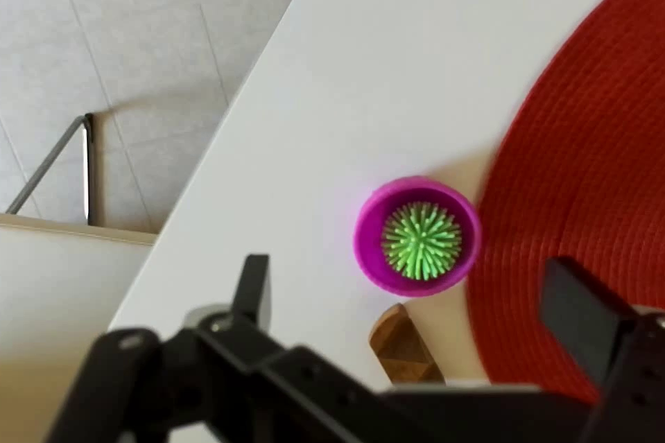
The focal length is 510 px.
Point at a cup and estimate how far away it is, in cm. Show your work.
Location: (374, 264)
Opposite edges: (360, 210), (471, 266)
Span in the image = √((471 - 360)² + (266 - 210)²) = 124 px
Real span ≈ 5.8 cm
Depth = focal length × real span / span in the image = 510 × 5.8 / 124 = 23.9 cm
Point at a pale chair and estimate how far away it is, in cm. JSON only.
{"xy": [35, 319], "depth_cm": 60.9}
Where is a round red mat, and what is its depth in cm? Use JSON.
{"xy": [617, 159], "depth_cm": 24.7}
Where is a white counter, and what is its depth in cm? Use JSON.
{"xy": [298, 132], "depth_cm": 25.3}
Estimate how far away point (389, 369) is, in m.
0.276
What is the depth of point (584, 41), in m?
0.228
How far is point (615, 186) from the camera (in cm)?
25.2
